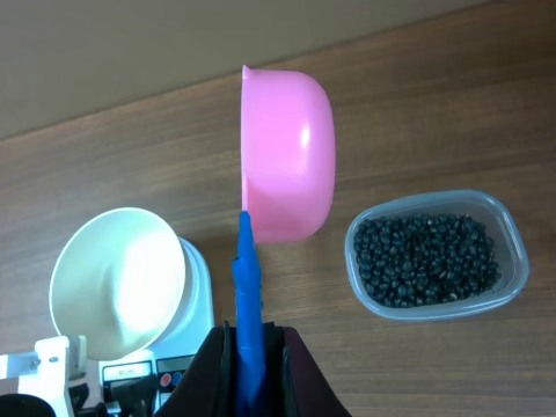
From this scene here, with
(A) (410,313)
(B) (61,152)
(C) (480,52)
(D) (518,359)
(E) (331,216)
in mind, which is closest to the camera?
(A) (410,313)

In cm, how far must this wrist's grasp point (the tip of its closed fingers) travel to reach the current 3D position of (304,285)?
37.3

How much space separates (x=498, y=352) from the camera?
400mm

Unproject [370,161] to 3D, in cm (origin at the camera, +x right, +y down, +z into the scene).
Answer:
(12.0, -6.1, 49.9)

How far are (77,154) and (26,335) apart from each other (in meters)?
0.288

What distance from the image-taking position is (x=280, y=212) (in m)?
0.134

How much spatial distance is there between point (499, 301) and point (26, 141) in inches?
29.23

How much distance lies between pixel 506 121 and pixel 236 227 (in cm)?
36.7

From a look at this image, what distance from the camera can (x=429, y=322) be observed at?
0.422 meters

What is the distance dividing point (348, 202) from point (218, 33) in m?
0.297

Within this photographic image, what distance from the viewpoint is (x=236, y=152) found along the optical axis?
0.545 metres

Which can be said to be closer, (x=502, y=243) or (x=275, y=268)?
(x=502, y=243)

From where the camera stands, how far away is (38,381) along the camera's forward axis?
326 mm

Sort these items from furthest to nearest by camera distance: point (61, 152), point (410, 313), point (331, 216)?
point (61, 152), point (331, 216), point (410, 313)

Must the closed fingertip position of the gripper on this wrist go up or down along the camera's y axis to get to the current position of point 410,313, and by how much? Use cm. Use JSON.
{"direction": "down", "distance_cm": 6.4}

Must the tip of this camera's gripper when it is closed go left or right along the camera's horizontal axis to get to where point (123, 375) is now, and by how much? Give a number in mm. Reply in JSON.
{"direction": "left", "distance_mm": 182}

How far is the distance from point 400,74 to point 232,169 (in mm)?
271

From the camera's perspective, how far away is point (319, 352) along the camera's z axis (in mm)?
432

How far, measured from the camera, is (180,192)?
1.776 ft

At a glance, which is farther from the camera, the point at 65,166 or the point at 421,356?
the point at 65,166

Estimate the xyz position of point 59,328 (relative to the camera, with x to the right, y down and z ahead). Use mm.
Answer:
(-237, 130, 392)

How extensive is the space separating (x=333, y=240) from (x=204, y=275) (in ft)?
0.547

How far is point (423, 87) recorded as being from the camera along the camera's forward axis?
1.711 feet

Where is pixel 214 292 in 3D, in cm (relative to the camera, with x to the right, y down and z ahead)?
(-8.2, 10.8, 47.9)

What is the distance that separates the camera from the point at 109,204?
559 mm

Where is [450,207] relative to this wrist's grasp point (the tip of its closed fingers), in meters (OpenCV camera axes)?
(0.186, -0.035, 0.311)

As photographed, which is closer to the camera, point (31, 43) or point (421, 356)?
point (421, 356)
